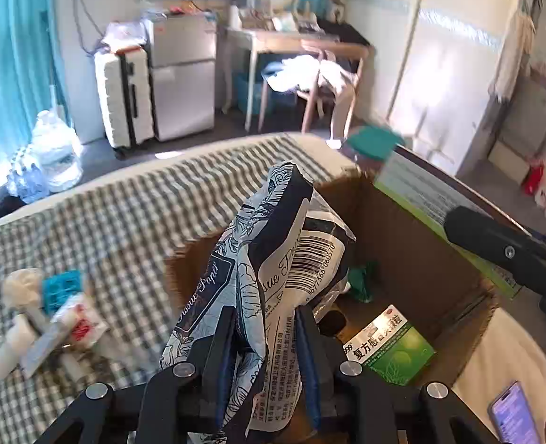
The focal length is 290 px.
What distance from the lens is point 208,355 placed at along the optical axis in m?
0.078

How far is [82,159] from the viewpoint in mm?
1539

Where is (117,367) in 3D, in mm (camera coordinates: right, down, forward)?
(-183, 168, 274)

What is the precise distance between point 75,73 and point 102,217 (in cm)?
169.8

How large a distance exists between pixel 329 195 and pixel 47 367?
0.407m

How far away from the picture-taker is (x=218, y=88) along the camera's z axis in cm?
202.8

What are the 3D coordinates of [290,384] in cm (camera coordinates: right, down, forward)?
(0.7, 6.4, 10.2)

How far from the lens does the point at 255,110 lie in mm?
1934

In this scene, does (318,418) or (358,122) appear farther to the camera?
(358,122)

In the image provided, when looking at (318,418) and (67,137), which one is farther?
(67,137)

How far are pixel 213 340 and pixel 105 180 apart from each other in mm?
485

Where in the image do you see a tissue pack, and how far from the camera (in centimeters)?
(271, 277), 10.3 centimeters

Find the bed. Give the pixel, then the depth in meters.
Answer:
[40,239], 0.350 meters

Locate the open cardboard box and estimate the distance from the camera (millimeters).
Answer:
(427, 248), 305 millimeters

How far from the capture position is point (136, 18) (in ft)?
4.487

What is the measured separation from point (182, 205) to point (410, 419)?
1.387 ft

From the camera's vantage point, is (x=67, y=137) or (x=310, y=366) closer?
(x=310, y=366)

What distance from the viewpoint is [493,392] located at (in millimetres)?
282

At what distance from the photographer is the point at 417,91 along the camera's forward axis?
6.256 feet

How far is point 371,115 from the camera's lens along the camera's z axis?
237.4 cm
